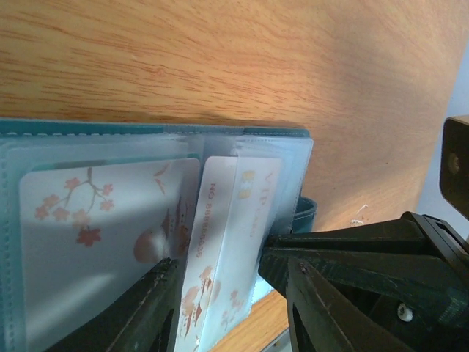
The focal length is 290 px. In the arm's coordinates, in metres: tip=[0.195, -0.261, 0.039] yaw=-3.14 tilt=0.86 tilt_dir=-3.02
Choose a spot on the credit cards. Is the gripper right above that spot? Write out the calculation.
Credit cards: pixel (102, 213)
Where the gripper would land: (196, 252)
Offset right in the image: about -0.030 m
Offset up in the image: about 0.028 m
Image right, in the arm's axes = (cos(yaw), sin(yaw)) = (cos(-3.14), sin(-3.14)) = (-1.000, -0.002)
Image up, in the arm's axes = (-sin(yaw), cos(yaw)) = (0.002, -1.000)
Move = offset right * image right + offset up * image up = -0.030 * (-1.000, -0.002) + 0.028 * (0.002, -1.000) = (0.030, -0.028) m
Target = tip + move = (0.195, -0.261) + (0.030, -0.028) = (0.225, -0.289) m
Length of the move = sqrt(0.030^2 + (-0.028)^2) = 0.041 m
Lined up (within 0.02 m)? 0.041 >= 0.02, so no
